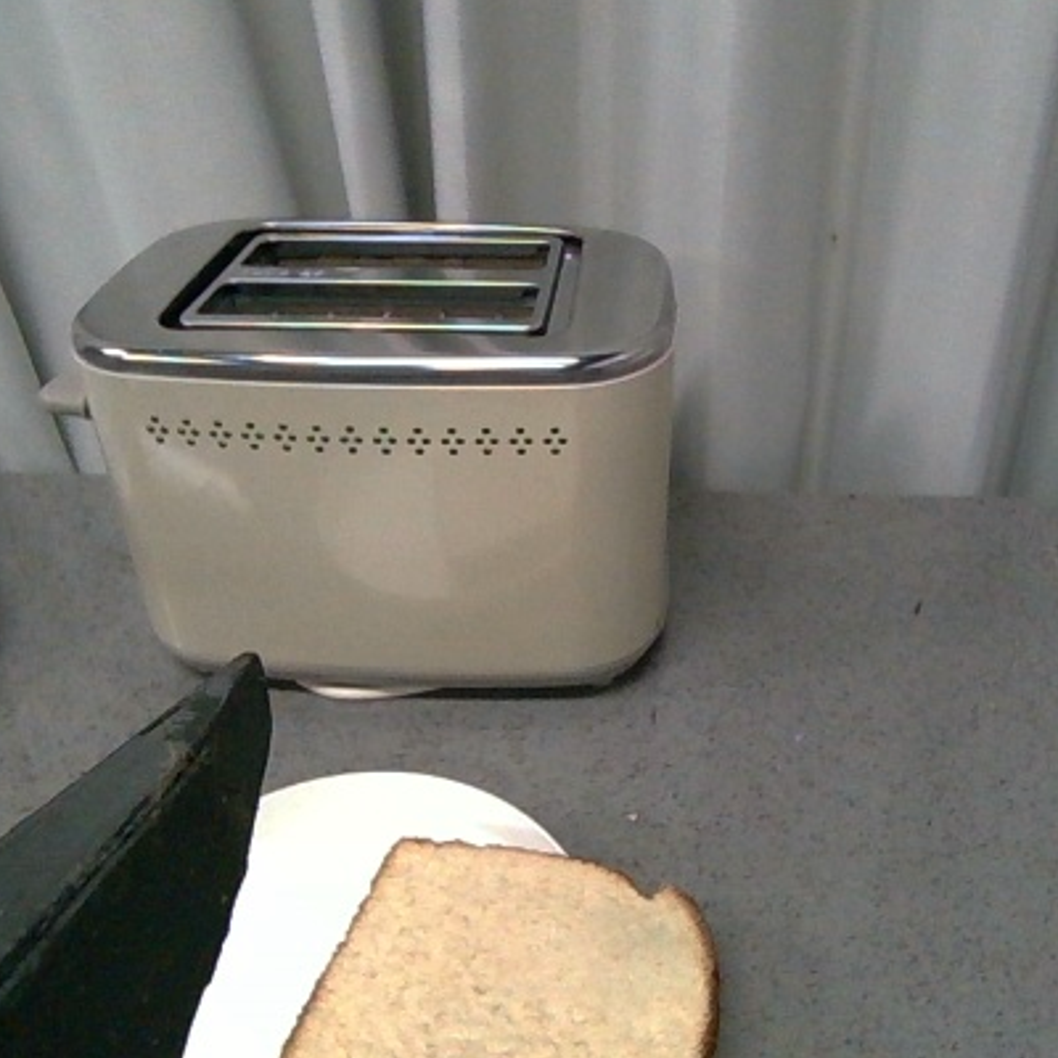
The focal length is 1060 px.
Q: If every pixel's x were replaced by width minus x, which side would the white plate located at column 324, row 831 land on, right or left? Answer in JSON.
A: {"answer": "right"}
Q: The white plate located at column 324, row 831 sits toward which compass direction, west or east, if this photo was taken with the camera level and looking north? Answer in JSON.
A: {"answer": "west"}
